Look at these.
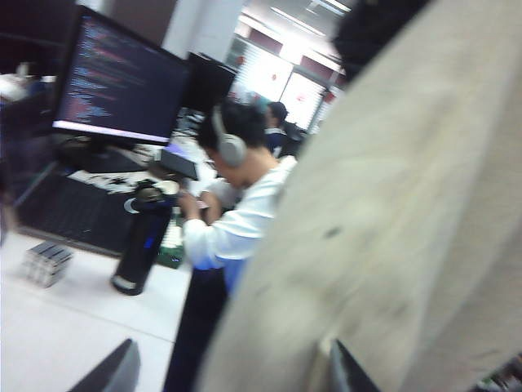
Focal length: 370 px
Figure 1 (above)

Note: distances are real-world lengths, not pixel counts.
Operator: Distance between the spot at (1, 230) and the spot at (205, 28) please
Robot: ~3.84m
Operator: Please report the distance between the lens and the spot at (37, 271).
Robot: Close to 0.70m.
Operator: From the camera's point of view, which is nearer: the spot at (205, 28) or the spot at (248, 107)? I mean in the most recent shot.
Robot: The spot at (248, 107) is the nearer one.
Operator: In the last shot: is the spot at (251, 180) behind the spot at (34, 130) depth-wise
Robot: yes
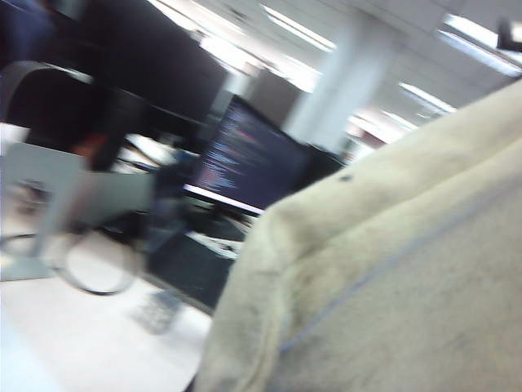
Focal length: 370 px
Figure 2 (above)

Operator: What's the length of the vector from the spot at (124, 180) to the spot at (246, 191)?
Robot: I get 0.58m.
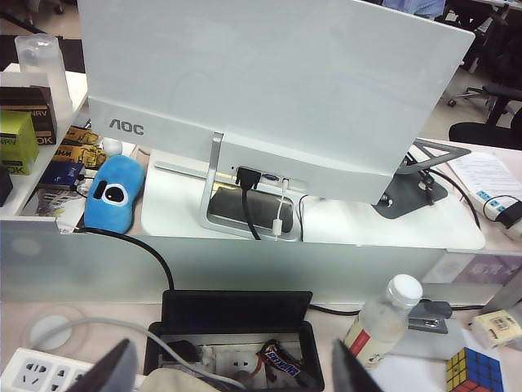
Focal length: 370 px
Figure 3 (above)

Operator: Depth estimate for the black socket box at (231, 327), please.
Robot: Maybe 0.60m.
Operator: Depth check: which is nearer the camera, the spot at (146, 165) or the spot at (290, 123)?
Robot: Pretty sure it's the spot at (290, 123).
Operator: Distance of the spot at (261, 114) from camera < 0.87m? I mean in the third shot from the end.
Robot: no
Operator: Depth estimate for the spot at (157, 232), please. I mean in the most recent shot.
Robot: About 0.65m from the camera.
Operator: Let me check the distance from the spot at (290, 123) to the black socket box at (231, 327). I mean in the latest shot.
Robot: I get 0.34m.
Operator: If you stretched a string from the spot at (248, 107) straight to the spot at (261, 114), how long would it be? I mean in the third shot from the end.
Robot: Around 0.05m.
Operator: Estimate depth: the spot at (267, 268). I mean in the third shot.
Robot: Approximately 0.58m.
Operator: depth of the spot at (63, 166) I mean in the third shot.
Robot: The spot at (63, 166) sits about 0.73m away.
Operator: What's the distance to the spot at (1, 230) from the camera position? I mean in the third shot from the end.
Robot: The camera is 0.79m from the spot at (1, 230).
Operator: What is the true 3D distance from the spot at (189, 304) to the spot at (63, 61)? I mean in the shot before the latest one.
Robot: About 0.69m apart.
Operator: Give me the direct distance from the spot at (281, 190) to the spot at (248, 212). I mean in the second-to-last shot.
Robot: Looks like 0.22m.
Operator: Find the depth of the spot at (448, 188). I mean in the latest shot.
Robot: Close to 0.96m.
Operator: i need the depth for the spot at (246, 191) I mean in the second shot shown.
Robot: Around 1.50m.
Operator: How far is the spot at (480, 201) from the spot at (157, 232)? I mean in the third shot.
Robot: Looks like 0.80m.
